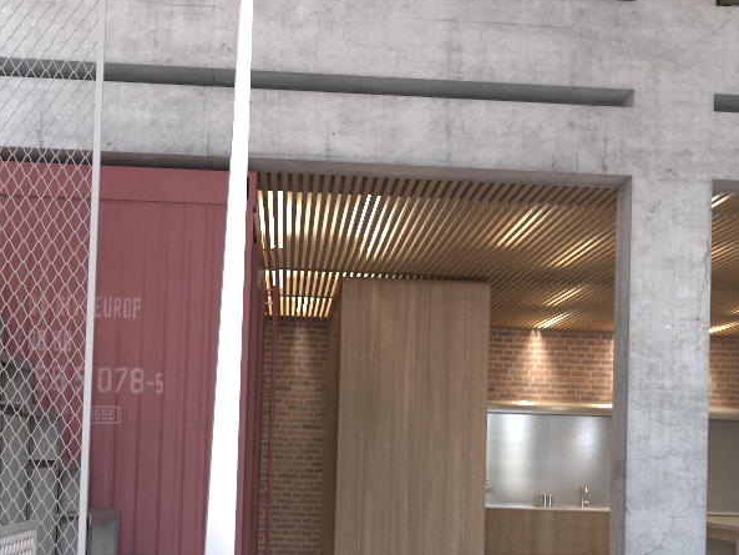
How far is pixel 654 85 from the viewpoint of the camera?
7315mm

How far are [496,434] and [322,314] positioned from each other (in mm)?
2794

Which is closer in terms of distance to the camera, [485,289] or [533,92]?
[533,92]

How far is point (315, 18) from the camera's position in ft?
23.7

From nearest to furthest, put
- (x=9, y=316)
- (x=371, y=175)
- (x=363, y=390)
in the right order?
(x=9, y=316) < (x=371, y=175) < (x=363, y=390)

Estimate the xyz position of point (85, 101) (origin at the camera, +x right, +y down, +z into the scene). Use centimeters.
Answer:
(-178, -108, 702)

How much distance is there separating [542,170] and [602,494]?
8.22 meters

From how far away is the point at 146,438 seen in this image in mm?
6806

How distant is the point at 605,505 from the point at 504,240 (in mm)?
6292

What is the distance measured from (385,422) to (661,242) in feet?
14.0

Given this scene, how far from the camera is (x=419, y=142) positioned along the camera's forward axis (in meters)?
7.13

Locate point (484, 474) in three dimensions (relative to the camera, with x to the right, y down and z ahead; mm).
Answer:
(1138, 1947, 10695)

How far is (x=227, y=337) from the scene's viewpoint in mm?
3019

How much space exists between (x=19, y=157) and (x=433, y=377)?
196 inches

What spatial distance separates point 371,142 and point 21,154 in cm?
223

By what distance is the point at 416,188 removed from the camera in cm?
770

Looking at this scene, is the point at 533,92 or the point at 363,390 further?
the point at 363,390

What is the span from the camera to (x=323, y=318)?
14.5 metres

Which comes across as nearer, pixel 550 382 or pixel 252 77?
pixel 252 77

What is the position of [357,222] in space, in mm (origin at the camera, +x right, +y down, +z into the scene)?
(-100, -422, 8778)

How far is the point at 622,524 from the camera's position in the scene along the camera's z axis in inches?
271

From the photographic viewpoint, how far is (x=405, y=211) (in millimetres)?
8388

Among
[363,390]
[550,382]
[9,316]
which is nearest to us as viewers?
[9,316]
